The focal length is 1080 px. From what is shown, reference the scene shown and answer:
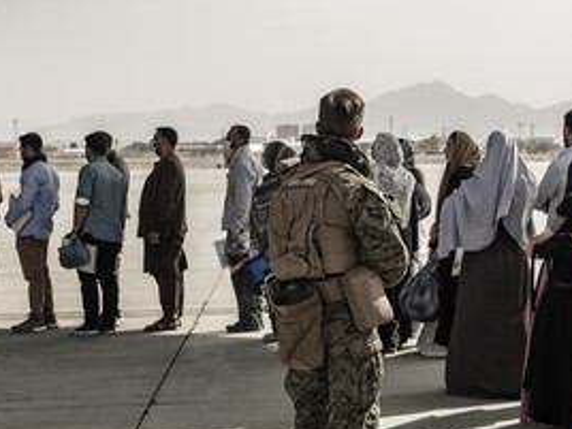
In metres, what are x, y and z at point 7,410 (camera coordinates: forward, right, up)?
(7.87, -1.95, -1.38)

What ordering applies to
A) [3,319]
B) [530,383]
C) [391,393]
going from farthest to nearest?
[3,319]
[391,393]
[530,383]

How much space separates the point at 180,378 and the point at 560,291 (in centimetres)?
342

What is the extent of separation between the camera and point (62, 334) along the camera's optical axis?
11214mm

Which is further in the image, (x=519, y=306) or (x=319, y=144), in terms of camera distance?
(x=519, y=306)

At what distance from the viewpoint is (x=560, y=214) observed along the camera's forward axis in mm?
6589

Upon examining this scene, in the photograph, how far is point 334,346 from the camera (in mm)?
4820

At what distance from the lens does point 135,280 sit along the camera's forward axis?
16.0m

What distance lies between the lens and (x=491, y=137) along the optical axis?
295 inches

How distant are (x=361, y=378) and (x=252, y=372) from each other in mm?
4220

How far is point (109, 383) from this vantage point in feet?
28.5

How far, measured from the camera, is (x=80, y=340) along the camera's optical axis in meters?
10.8

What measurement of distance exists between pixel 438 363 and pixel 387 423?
2096 millimetres

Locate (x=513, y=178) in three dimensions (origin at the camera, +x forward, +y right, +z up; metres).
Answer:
(7.61, 1.62, 0.26)

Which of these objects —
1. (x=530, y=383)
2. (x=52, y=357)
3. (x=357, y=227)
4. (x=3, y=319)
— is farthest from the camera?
(x=3, y=319)

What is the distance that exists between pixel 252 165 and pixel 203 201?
24382mm

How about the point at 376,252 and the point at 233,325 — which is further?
the point at 233,325

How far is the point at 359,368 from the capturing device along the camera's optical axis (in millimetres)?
4801

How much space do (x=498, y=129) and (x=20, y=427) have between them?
373cm

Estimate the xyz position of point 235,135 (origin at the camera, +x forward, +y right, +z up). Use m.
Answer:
(10.63, -0.48, 0.77)

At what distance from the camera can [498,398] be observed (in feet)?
25.6

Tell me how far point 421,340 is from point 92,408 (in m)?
3.17

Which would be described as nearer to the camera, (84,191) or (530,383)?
(530,383)
